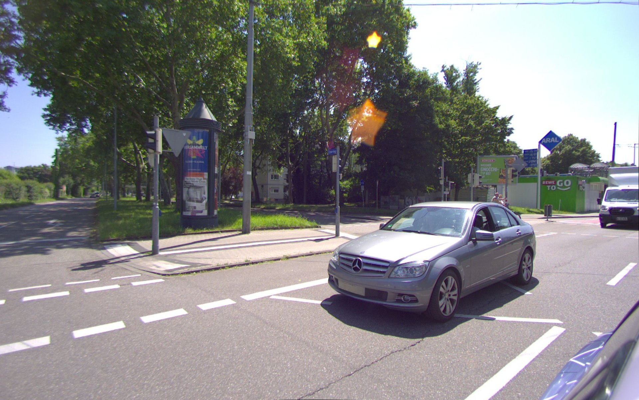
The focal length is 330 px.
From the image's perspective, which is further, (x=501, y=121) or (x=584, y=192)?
(x=584, y=192)

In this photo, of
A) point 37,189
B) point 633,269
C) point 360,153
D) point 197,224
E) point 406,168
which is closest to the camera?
point 633,269

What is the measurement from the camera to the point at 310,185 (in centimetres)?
4889

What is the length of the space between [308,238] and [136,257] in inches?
225

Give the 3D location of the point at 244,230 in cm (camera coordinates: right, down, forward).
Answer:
(-282, 132, 1312)

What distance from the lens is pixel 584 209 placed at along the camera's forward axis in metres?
35.9

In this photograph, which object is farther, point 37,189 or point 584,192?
point 37,189

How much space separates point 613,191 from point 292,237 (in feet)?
62.3

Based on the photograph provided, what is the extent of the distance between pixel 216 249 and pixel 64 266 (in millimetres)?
3481

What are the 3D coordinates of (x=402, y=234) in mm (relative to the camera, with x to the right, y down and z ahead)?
(1293, 548, 4892)

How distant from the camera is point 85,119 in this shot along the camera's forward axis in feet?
116

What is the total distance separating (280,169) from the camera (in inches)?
2409

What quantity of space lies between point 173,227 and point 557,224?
19959mm

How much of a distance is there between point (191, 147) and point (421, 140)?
2333 centimetres

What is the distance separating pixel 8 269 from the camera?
6879 millimetres

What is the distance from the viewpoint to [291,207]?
35.5 metres

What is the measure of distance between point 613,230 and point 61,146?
304 ft

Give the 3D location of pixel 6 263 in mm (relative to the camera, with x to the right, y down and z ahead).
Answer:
(-7010, 1461, 7497)

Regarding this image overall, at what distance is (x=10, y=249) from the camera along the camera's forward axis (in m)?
9.12

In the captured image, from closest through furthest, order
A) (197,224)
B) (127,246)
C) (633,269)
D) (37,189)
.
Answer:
(633,269), (127,246), (197,224), (37,189)

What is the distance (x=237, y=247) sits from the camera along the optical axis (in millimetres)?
9979

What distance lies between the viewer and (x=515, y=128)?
32.8 meters

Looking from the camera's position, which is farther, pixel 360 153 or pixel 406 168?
pixel 360 153
